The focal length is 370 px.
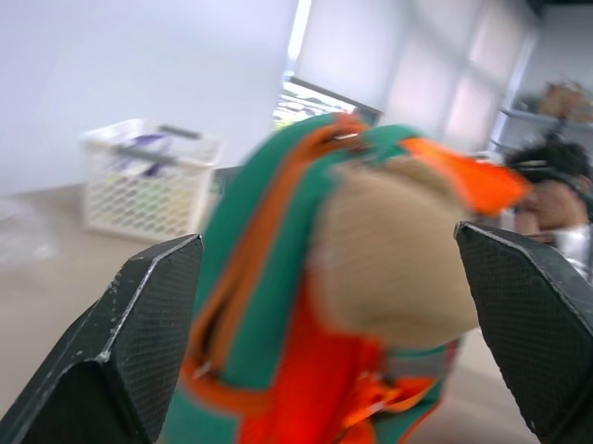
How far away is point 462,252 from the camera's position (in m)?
0.10

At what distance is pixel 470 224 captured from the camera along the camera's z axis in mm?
98

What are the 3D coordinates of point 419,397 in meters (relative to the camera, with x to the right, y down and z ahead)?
(0.073, 0.104, 0.215)

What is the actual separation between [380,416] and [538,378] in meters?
0.17

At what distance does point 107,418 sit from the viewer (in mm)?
59

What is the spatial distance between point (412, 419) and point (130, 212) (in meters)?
0.47

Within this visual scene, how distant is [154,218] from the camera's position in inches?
21.35

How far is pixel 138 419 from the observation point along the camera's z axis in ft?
0.21

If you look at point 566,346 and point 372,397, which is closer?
point 566,346

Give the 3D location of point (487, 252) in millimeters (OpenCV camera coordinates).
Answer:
(45, 7, 86)

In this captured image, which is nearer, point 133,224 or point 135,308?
point 135,308

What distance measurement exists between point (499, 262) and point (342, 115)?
0.12 m

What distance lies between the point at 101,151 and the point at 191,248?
1.549ft

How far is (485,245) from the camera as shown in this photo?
0.09 metres

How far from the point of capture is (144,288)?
0.07m

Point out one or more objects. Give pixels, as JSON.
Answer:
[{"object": "plush toy", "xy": [399, 250]}]

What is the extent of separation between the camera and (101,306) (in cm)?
6.4

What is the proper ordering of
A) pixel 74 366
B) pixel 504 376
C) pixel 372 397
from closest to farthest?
pixel 74 366 < pixel 504 376 < pixel 372 397
